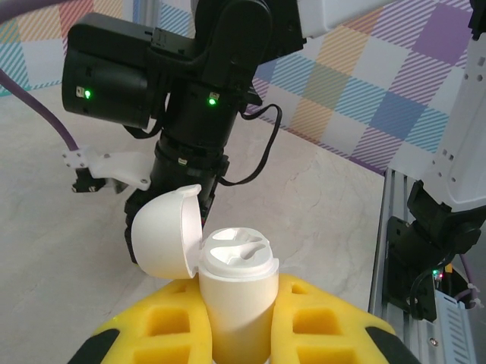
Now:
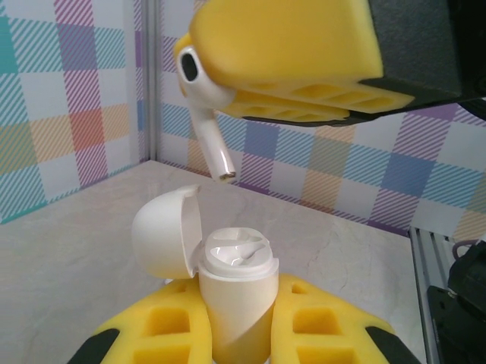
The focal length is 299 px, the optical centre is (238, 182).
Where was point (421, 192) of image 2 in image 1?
[405, 136]
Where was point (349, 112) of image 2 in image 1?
moved
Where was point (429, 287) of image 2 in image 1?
[391, 217]
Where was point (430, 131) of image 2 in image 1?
[430, 74]
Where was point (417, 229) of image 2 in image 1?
[393, 171]
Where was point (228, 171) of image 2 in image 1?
moved
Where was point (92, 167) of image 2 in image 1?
hidden
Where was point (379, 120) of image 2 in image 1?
[383, 55]
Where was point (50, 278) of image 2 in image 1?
[35, 156]
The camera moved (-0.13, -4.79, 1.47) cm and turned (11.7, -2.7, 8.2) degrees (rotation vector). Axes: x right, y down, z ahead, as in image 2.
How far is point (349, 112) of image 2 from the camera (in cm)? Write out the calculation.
Same point in image 1: it moved, so can't triangulate
Estimated depth ~ 10.5 cm
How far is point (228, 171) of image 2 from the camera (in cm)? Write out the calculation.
Same point in image 1: it moved, so can't triangulate
Estimated depth ~ 6.9 cm
